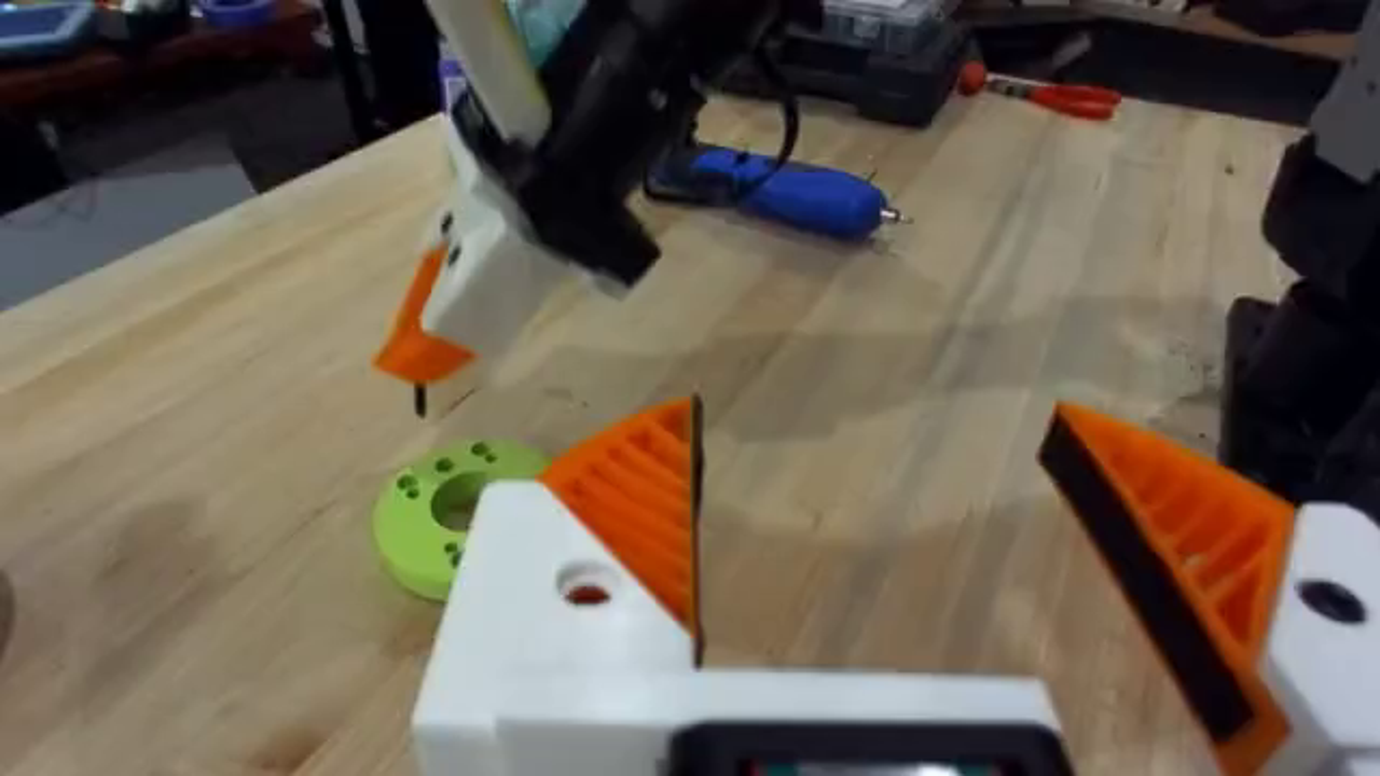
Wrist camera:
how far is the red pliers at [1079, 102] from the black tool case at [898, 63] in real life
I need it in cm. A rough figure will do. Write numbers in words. Twenty-one centimetres.
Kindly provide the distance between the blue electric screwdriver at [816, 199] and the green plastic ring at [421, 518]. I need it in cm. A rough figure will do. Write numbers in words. Thirty-seven centimetres.
